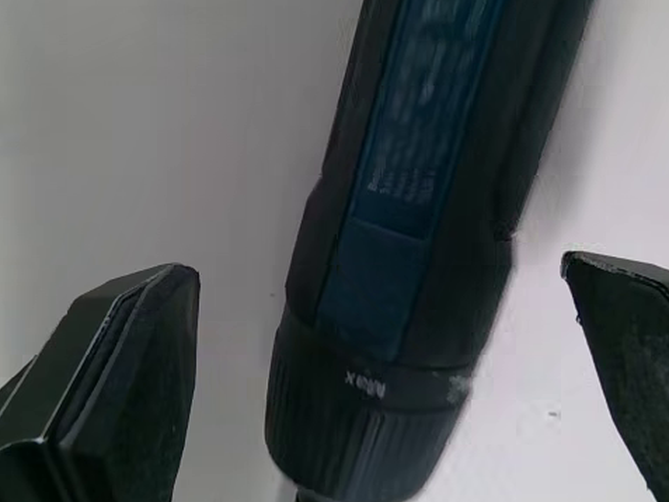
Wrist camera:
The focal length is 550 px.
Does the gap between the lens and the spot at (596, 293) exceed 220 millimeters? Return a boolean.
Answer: false
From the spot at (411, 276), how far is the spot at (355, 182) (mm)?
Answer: about 18 millimeters
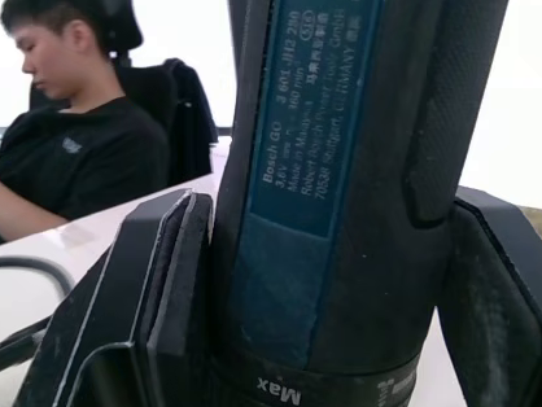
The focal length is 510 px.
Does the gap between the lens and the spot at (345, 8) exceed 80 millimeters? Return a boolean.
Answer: false
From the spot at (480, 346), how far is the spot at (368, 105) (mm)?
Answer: about 37 millimeters
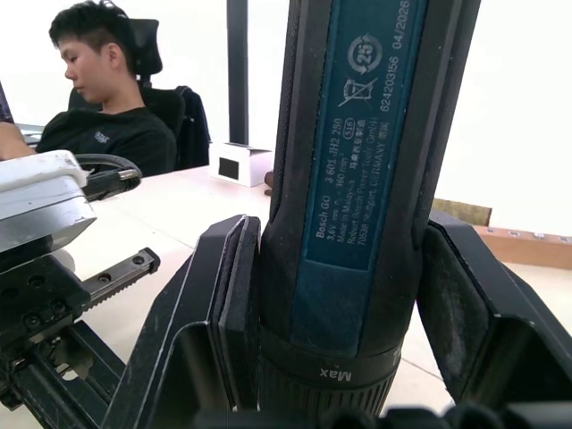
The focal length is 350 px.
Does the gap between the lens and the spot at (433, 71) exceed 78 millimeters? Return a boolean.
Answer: false
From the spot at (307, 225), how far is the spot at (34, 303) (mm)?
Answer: about 113 millimeters
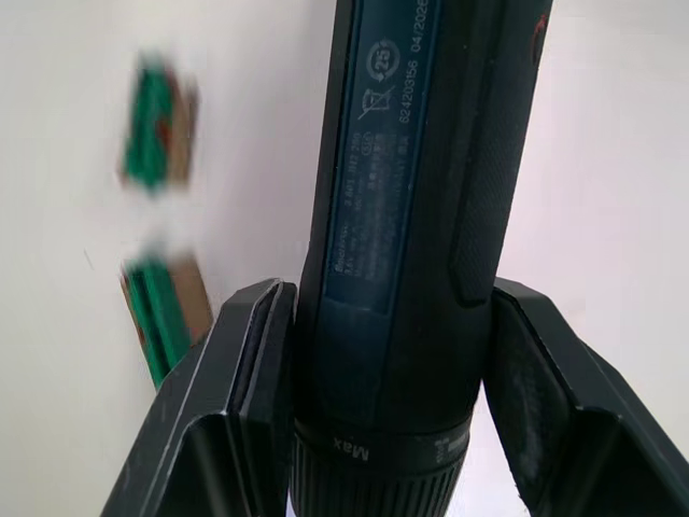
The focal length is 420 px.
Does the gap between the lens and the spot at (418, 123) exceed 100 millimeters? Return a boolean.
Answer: false
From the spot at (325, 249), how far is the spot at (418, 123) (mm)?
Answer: about 26 millimeters
